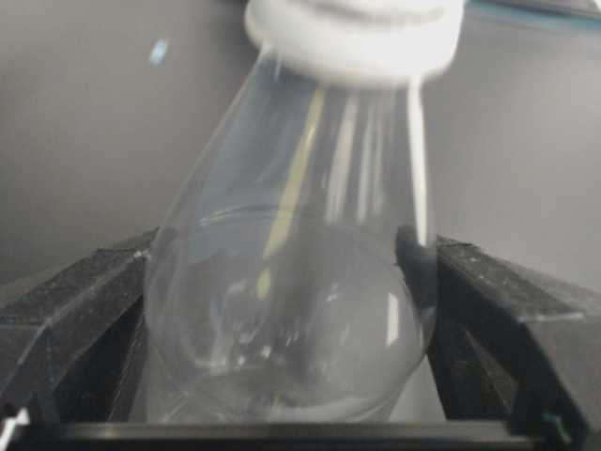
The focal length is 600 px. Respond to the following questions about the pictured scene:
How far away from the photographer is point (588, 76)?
0.987 ft

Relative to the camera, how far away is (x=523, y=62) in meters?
0.30

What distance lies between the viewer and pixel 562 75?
0.976 feet

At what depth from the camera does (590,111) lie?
0.28 metres

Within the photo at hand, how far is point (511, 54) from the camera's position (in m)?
0.30

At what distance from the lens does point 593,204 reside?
235mm

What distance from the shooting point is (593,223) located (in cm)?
22.8

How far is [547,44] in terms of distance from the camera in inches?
12.47
